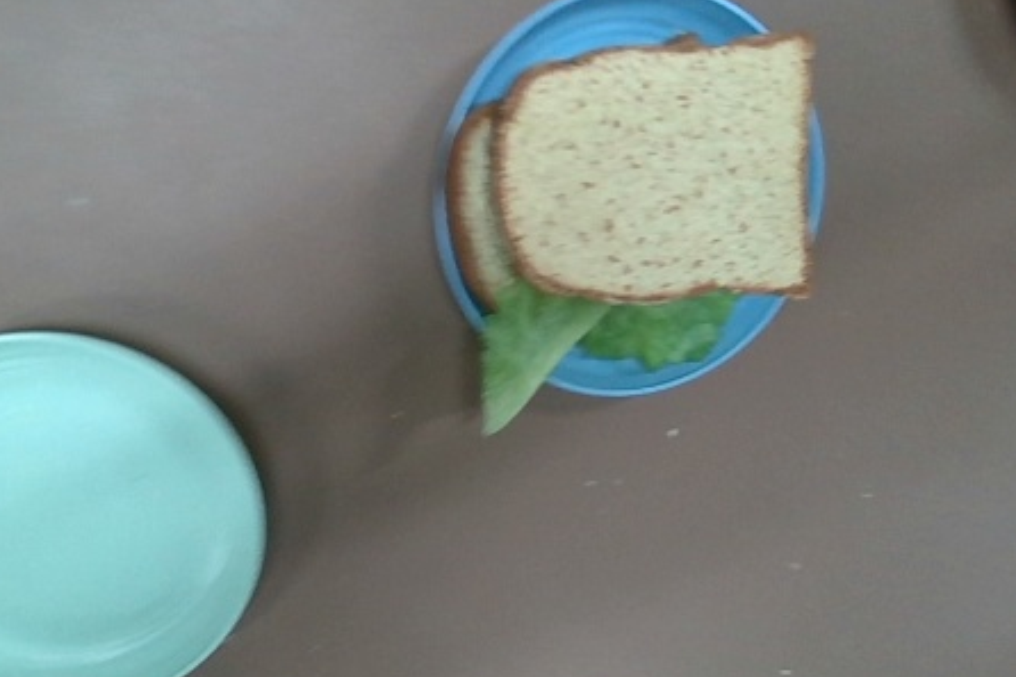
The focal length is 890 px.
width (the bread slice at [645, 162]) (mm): 143
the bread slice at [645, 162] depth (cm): 39
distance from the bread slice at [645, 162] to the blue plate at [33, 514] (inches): 13
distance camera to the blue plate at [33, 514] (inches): 17
